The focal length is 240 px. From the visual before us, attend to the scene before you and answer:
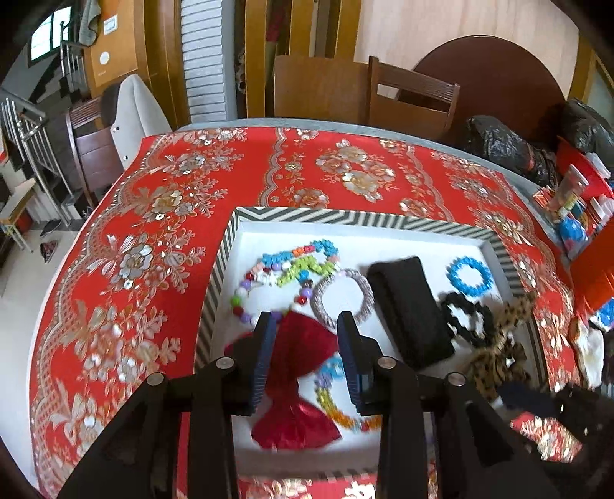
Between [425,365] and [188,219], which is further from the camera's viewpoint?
[188,219]

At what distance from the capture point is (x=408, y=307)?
0.18 metres

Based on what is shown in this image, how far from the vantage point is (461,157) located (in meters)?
0.47

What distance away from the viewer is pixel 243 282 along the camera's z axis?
0.21 metres

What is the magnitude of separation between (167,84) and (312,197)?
960 mm

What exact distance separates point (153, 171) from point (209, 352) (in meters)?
0.34

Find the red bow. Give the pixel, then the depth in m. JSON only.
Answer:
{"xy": [297, 369], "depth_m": 0.156}

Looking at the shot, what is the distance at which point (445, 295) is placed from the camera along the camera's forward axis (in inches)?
8.57

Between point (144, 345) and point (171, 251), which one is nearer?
point (144, 345)

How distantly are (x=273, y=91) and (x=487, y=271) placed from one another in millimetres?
1016

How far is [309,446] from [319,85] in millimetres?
977

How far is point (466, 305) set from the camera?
20.6 centimetres

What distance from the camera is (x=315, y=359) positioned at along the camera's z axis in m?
0.16

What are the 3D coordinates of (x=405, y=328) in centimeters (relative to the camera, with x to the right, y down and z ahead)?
(8.0, 5.7, 17.5)

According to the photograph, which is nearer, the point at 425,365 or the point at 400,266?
the point at 425,365

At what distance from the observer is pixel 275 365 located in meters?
0.15

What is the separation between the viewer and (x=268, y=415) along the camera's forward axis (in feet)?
0.41

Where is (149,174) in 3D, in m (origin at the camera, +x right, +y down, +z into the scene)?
(-0.275, -0.146, 0.326)
